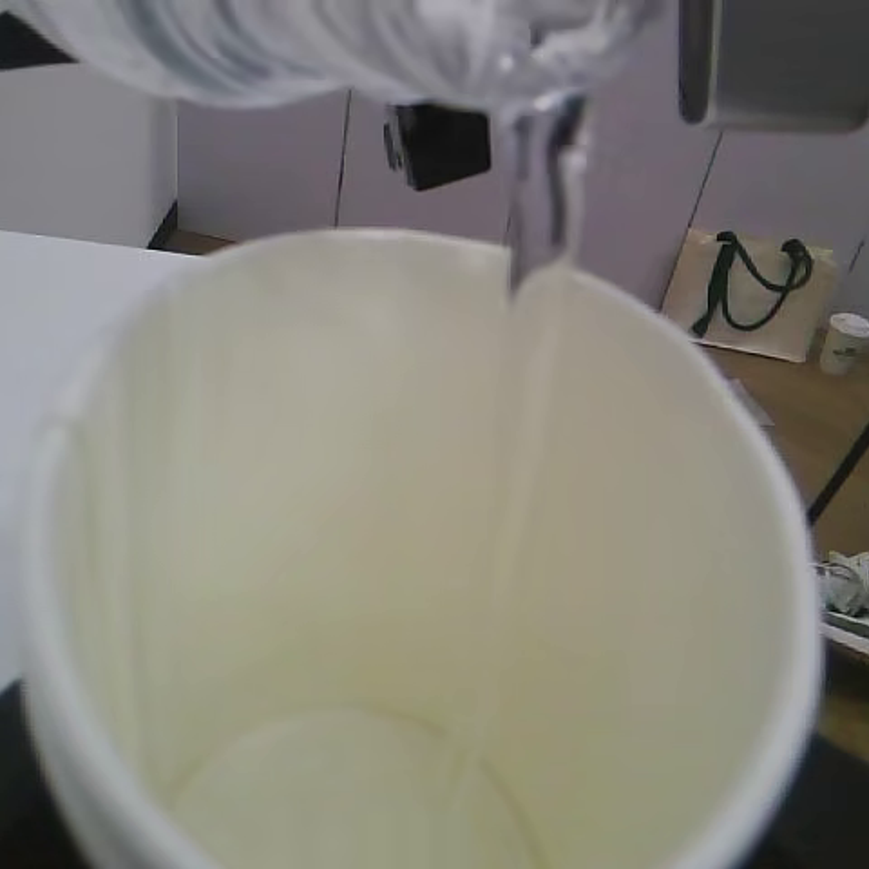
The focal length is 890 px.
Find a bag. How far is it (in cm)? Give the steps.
Pixel: (744, 292)
Opposite edges: (675, 276), (825, 307)
Span in the image = sqrt((825 - 675)^2 + (307 - 276)^2) = 153 px
Actual span ≈ 36.0 cm
Depth = focal length * actual span / span in the image = 890 * 36.0 / 153 = 209.4 cm
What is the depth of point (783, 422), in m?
1.94
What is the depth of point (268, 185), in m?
2.17
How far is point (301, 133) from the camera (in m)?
2.09
